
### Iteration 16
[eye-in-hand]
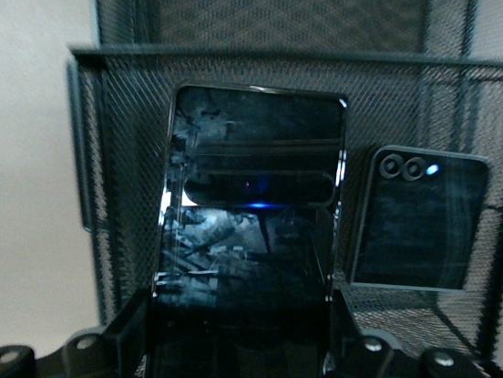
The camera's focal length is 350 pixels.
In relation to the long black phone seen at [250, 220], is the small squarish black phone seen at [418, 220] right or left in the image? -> right

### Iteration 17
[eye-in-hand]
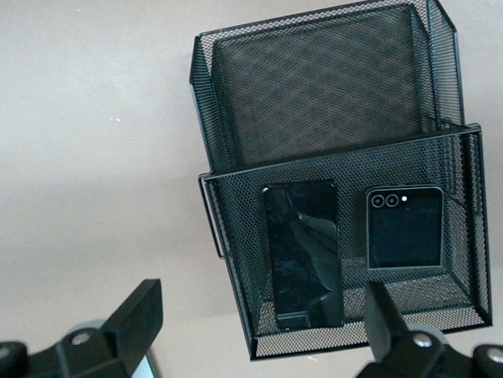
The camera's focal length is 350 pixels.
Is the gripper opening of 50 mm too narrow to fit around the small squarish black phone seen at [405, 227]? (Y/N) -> Y
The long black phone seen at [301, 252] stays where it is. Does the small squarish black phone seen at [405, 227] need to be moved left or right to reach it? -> left
